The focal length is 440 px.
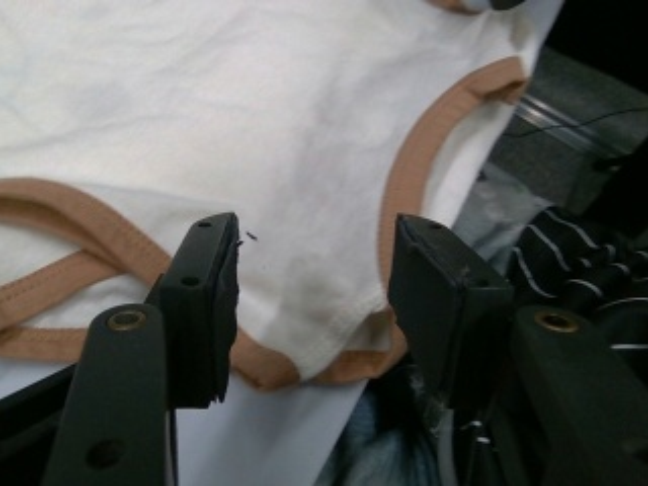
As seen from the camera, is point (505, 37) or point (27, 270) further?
point (505, 37)

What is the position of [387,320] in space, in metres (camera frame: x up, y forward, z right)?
(-0.026, 0.147, 0.020)

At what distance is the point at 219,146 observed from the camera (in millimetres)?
166

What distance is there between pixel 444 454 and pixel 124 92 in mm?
216

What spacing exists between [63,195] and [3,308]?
38 millimetres

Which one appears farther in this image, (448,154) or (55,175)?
(448,154)

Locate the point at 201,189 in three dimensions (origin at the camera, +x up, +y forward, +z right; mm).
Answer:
(20, 156, -45)

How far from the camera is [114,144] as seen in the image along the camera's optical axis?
0.156m

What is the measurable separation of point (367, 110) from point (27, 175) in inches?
5.26

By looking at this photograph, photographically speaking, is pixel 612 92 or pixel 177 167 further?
pixel 612 92

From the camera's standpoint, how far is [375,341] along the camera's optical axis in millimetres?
144

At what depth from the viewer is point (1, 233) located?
0.430ft

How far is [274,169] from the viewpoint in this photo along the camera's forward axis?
0.548 feet

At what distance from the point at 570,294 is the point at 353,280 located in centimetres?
16.2

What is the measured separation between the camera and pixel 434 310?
8.5cm

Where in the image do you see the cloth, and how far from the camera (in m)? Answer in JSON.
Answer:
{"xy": [156, 100], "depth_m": 0.169}

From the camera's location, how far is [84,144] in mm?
154

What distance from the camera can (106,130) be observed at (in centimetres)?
15.8
